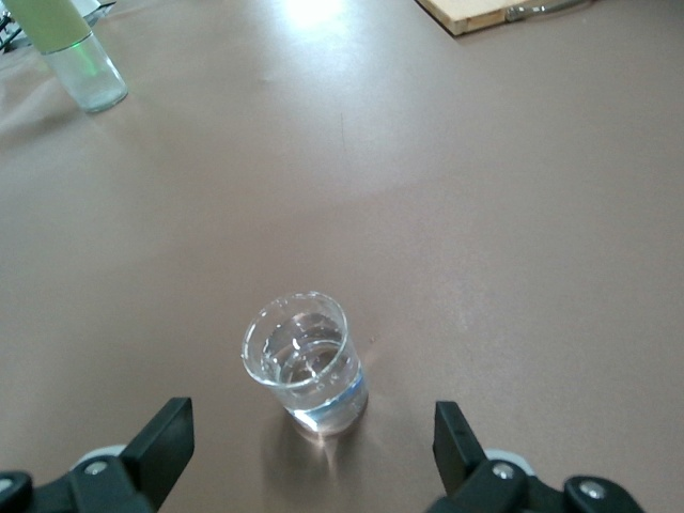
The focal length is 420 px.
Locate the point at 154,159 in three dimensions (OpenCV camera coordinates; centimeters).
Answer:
(-20.4, -10.6, 44.1)

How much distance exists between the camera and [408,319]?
240 millimetres

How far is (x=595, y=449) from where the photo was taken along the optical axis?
17.6cm

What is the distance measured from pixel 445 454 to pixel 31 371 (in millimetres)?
285

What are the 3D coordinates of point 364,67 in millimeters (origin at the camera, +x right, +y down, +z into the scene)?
(24, -221, 477)

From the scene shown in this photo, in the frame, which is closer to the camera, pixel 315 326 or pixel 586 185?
pixel 315 326

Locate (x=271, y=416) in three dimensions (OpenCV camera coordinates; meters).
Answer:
(-0.039, 0.084, 0.219)

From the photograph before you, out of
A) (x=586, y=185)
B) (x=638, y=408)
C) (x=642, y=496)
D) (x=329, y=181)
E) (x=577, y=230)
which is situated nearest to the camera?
(x=642, y=496)

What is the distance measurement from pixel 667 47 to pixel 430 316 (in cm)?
35.4

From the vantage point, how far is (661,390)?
0.609ft

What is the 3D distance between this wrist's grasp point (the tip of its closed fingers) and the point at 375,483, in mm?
54

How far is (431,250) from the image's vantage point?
0.889 feet

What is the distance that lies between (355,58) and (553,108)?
0.835 ft

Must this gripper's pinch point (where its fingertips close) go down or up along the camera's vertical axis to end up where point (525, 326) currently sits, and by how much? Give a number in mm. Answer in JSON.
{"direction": "up", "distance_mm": 23}

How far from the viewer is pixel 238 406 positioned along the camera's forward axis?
22.7 cm

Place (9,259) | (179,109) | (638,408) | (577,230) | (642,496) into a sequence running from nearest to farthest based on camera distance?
(642,496), (638,408), (577,230), (9,259), (179,109)

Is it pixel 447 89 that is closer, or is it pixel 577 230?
pixel 577 230

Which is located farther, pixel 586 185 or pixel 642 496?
pixel 586 185

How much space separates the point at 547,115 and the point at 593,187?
3.74 inches

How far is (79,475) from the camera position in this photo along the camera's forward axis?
3.99 inches

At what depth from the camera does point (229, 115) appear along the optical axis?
18.59 inches

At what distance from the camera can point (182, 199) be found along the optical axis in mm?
377

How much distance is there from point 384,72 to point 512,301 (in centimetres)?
32.8

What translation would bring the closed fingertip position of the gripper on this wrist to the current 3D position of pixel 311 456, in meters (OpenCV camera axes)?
(-0.005, 0.037, 0.037)

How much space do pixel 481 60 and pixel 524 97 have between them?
9.1cm

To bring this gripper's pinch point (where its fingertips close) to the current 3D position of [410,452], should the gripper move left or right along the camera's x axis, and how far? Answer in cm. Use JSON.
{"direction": "right", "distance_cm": 4.2}

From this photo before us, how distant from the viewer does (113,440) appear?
0.752ft
